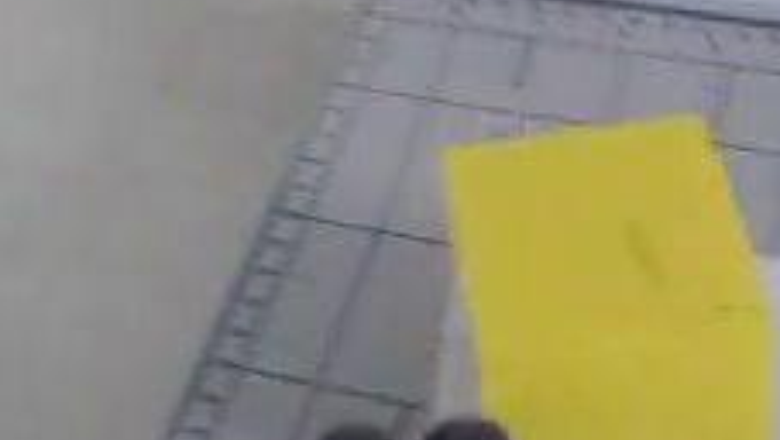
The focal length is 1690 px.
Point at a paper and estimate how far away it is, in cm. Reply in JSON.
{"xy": [606, 259], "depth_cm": 35.4}
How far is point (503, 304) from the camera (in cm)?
34.8
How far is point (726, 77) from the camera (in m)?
0.476
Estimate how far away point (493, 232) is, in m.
0.362
